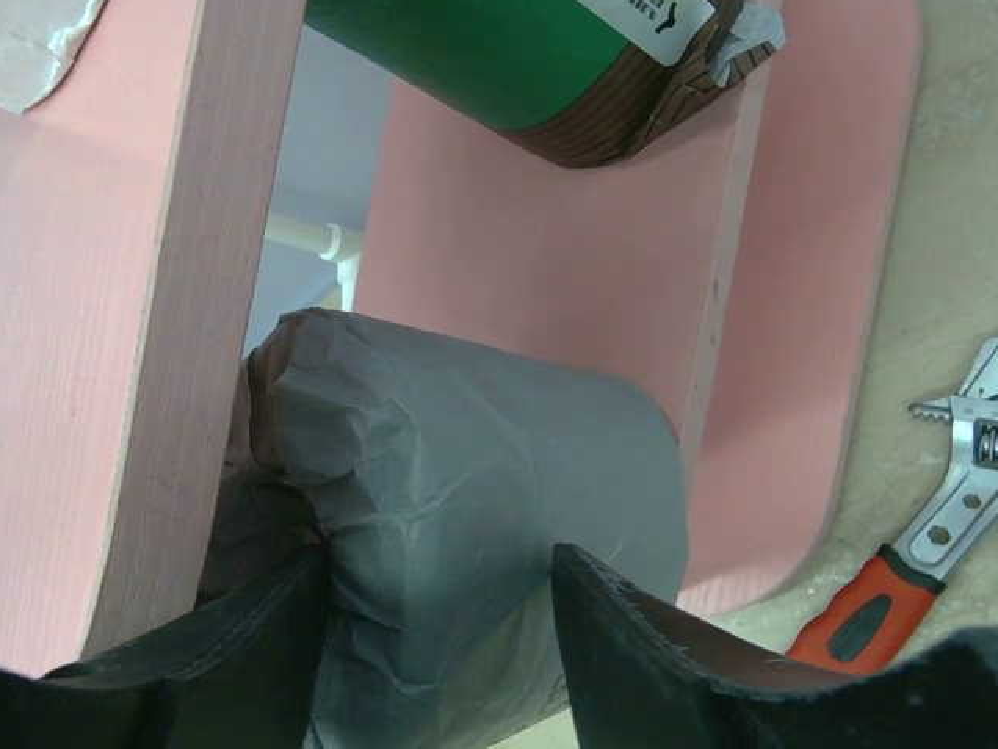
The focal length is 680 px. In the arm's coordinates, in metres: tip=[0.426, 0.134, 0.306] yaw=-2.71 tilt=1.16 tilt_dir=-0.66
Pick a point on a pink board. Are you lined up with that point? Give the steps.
Pink board: pixel (846, 66)
Where the gripper would land if it went straight down: (435, 549)
Gap right in the picture ≈ 0.039 m
Gap up in the picture ≈ 0.234 m
Picture right, in the arm's axes = (cos(yaw), sin(yaw)) = (cos(-2.71), sin(-2.71)) = (-0.908, -0.418)
Picture up, in the arm's axes = (-sin(yaw), cos(yaw)) = (0.418, -0.908)
Move = gap right · picture right + gap up · picture up = 0.039 · (-0.908, -0.418) + 0.234 · (0.418, -0.908) = (0.062, -0.229) m
Target = tip + move = (0.426, 0.134) + (0.062, -0.229) = (0.488, -0.095) m
Distance to move = √(0.062² + (-0.229)²) = 0.237 m
Lined up (within 0.02 m)? 0.237 ≥ 0.02, so no
